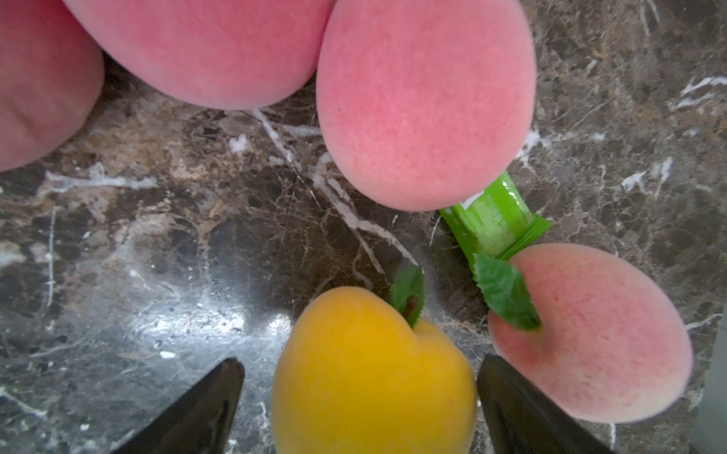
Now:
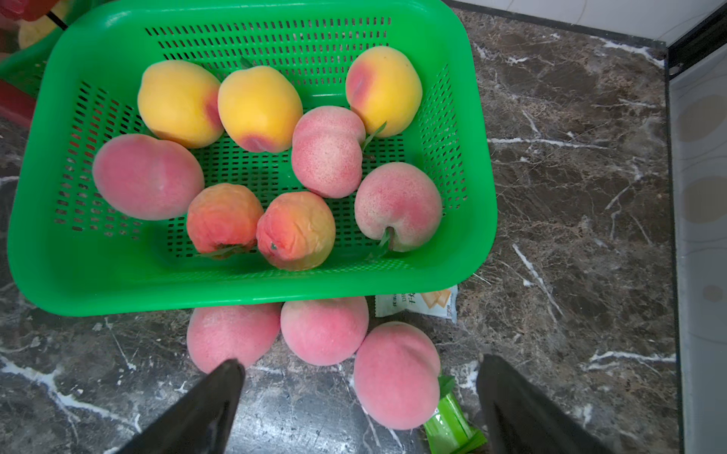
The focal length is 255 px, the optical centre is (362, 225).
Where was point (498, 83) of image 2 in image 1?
out of view
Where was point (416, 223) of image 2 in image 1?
out of view
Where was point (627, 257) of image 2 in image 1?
out of view
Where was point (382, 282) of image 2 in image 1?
out of view
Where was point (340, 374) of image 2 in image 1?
[292, 169]
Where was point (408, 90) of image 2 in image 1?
out of view
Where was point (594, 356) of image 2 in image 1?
[686, 88]
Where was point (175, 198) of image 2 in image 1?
out of view
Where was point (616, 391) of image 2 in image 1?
[702, 135]
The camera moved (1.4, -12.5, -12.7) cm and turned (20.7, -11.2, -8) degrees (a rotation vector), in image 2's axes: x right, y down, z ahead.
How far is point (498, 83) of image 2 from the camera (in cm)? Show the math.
Same point in image 1: out of view, so can't triangulate
Depth ≈ 33.7 cm
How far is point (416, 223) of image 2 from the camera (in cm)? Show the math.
Same point in image 1: out of view, so can't triangulate
Depth ≈ 22.2 cm
